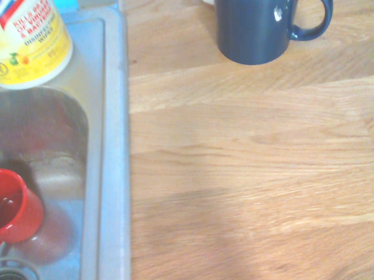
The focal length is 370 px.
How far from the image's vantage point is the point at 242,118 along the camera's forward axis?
38.0 centimetres

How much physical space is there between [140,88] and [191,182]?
0.128 meters

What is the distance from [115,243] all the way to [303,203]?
16.5cm

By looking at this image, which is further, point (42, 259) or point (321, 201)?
point (42, 259)

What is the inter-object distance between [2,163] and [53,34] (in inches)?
9.53

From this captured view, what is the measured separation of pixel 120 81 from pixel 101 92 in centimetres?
2.5

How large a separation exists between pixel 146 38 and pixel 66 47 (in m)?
0.093

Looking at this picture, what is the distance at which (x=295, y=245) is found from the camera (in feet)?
1.025

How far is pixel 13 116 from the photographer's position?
45.9 centimetres

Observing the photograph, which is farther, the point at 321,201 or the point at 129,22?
the point at 129,22

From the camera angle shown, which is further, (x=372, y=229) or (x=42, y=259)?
(x=42, y=259)

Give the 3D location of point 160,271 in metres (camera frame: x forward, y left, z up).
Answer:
(0.312, 0.022, -0.108)

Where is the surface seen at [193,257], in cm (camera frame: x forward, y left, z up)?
(31.5, -0.6, -9.8)

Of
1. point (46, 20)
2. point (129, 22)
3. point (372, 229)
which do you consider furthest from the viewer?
point (129, 22)

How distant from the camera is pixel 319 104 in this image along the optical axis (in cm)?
37.9

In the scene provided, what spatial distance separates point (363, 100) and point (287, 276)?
19.0 cm

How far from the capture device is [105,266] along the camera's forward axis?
0.309 m

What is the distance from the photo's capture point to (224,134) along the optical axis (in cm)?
37.2

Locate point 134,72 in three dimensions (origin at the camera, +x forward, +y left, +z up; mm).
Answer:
(424, 60, 77)

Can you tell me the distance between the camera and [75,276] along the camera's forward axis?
506mm

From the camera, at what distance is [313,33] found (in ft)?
1.305

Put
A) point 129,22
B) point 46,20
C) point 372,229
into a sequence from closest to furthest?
point 372,229 < point 46,20 < point 129,22

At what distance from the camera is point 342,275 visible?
0.298 meters
